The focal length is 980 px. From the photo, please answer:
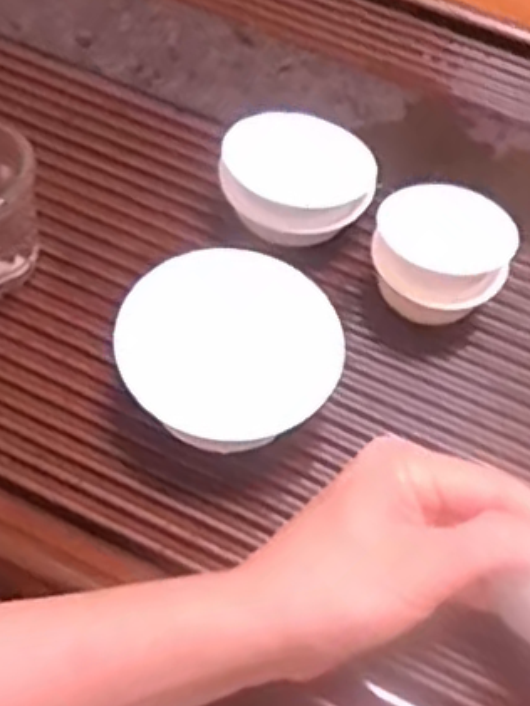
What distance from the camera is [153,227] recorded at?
0.49 m

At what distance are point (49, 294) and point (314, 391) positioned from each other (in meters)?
0.15

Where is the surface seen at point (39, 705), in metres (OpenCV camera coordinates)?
(-0.077, 0.120, 0.334)

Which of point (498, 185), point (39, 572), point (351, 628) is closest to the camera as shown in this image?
point (351, 628)

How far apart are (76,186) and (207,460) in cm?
15.5

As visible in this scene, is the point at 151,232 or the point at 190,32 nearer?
the point at 151,232

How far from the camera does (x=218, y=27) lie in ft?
1.85

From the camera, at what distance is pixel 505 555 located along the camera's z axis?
33.0cm

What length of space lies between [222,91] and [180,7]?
0.232 feet

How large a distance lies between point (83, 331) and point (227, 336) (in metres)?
0.09

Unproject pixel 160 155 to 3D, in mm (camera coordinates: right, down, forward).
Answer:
(-55, -104, 511)

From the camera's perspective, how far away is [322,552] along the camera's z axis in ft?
1.10

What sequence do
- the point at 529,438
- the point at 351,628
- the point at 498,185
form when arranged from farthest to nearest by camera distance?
the point at 498,185 > the point at 529,438 > the point at 351,628

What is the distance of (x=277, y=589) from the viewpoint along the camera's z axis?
13.13 inches

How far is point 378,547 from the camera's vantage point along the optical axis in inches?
13.15

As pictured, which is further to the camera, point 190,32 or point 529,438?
point 190,32

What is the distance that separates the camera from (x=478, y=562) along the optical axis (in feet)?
1.08

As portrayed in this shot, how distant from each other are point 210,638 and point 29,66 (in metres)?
0.33

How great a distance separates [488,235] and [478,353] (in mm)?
61

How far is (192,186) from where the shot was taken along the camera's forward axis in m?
0.51

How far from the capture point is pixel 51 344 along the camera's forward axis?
0.45m

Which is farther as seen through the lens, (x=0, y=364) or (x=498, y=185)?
(x=498, y=185)

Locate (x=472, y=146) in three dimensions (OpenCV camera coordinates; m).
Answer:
(0.112, -0.112, 0.536)
